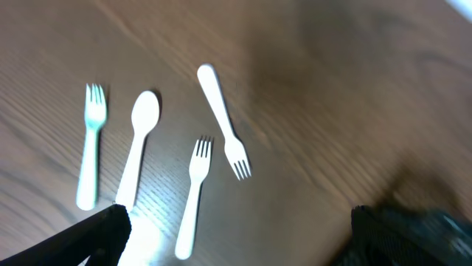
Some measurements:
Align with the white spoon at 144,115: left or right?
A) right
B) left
B)
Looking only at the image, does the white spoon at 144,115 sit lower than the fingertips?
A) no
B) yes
A)
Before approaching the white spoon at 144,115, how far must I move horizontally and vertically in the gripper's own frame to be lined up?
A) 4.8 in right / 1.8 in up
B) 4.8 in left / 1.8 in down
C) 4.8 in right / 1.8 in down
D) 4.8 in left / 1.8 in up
B)
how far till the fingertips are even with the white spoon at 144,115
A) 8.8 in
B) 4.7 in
A)
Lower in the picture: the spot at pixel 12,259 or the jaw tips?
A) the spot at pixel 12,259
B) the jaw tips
A)
